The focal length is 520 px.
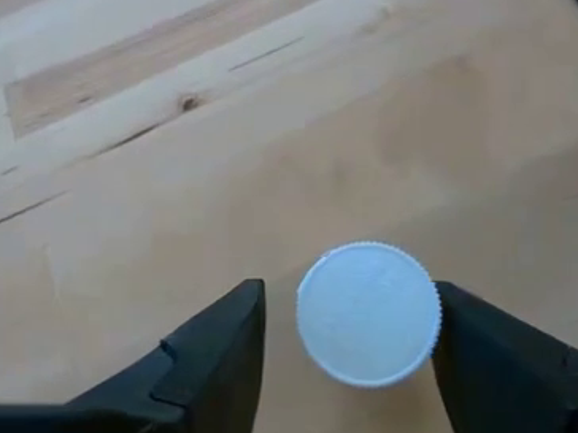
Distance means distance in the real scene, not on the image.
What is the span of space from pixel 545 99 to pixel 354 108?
0.205ft

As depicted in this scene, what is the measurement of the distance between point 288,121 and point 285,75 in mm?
18

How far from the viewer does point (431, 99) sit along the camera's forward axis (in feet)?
0.563

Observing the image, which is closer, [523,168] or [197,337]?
[197,337]

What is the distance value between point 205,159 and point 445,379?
114 millimetres

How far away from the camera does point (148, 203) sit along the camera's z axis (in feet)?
0.583

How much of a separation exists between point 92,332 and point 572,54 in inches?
7.19

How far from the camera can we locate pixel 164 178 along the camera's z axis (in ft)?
0.588

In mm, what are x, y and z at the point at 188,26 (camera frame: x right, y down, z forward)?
(-38, -73, 197)

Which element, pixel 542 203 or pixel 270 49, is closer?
pixel 542 203

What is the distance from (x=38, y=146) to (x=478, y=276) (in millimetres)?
160

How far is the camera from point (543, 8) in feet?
0.573

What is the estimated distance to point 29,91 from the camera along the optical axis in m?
0.201

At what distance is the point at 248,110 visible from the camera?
18.2cm

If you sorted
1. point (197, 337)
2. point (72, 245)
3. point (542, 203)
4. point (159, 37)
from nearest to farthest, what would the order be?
point (197, 337)
point (542, 203)
point (72, 245)
point (159, 37)

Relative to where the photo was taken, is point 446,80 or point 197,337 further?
point 446,80

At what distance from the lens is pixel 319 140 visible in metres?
0.174

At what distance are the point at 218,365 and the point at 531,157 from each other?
131 mm

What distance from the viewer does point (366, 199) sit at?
6.49 inches

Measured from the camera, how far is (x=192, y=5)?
200mm

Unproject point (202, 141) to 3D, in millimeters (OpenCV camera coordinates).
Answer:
(-30, -26, 181)

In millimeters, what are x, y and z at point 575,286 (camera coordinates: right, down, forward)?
(84, 20, 146)

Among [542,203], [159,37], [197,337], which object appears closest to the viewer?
[197,337]
